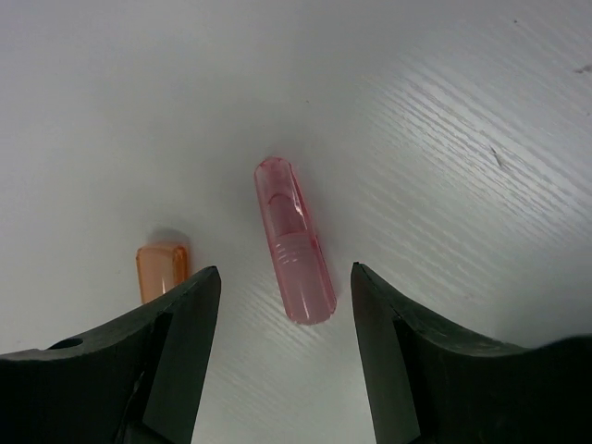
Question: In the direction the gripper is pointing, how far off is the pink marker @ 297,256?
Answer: 2.4 cm more.

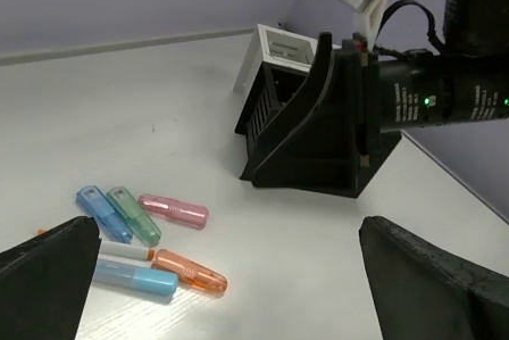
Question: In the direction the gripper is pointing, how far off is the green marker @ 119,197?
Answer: 22.7 cm more.

